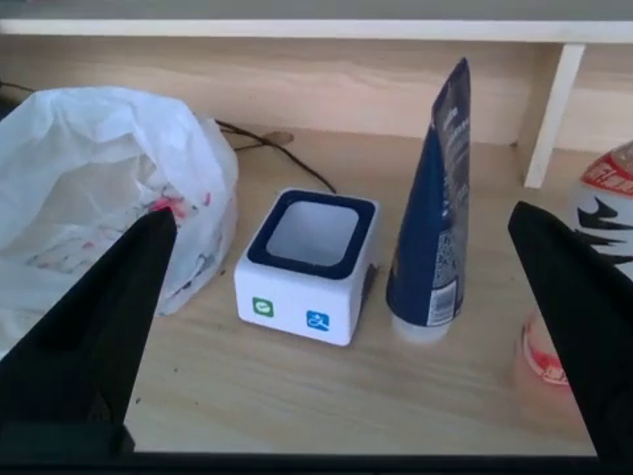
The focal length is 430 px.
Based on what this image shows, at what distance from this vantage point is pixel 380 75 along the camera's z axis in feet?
1.890

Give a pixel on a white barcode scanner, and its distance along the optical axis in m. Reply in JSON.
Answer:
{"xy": [309, 264], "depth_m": 0.331}

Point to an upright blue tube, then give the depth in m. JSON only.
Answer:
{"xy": [437, 198], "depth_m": 0.240}

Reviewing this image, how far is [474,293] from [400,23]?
284 millimetres

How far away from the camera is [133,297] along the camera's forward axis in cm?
8.9

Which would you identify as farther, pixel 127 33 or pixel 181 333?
pixel 127 33

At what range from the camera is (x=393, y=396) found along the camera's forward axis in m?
0.314

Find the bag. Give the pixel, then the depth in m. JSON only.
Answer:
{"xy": [65, 226], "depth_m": 0.491}

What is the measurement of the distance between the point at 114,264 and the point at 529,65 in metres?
0.555

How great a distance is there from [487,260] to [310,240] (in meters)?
0.180

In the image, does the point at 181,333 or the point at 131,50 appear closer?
the point at 181,333

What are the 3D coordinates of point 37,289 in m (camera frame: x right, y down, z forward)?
(-0.268, 0.050, 0.409)

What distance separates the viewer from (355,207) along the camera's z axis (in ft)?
1.228

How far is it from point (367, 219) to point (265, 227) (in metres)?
0.086

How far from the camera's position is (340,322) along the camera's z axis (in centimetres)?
32.1

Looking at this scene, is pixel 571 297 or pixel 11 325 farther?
pixel 11 325

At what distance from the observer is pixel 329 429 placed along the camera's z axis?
29.9cm

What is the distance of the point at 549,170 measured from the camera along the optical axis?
1.744 feet

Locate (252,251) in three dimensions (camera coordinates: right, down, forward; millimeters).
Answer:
(-51, 11, 346)

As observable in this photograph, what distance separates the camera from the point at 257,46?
0.601 meters
